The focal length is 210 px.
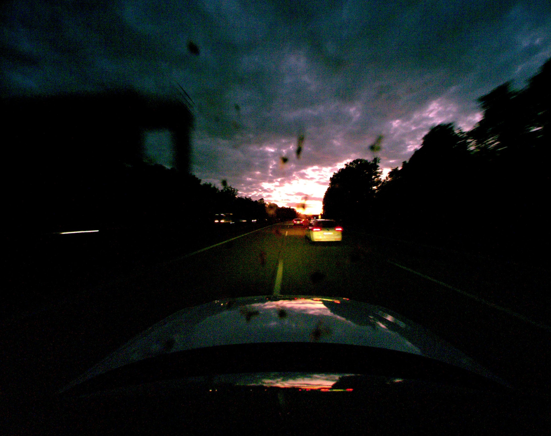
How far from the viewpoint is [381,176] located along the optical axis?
78485mm

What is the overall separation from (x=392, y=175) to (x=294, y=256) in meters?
76.9

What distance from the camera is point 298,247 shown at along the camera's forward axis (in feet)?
34.4

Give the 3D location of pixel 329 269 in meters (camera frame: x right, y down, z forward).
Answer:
(1.45, 1.50, 5.93)

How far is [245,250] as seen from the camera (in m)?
9.71

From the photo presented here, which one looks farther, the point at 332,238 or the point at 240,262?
the point at 332,238

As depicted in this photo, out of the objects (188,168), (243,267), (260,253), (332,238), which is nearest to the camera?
(243,267)

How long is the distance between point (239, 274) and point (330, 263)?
2972 millimetres

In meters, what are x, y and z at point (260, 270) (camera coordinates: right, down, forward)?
(-0.55, 1.53, 6.01)

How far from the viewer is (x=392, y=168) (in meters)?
73.3

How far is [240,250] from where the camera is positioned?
9753 mm

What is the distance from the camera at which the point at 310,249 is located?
983cm

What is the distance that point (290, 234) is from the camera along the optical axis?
19271 mm

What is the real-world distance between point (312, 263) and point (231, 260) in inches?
114

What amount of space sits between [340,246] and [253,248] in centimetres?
451

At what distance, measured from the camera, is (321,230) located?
10.1m

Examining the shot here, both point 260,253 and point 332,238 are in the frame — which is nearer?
point 260,253

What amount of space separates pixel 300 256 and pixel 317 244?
2.69 m

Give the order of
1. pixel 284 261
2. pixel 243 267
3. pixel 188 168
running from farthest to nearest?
pixel 188 168 → pixel 284 261 → pixel 243 267

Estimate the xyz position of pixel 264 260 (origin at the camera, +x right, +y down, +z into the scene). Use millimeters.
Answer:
(-521, 1548, 7432)

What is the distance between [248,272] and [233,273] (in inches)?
16.6

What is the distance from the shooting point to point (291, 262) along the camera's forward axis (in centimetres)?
698

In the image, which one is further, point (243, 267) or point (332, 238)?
point (332, 238)
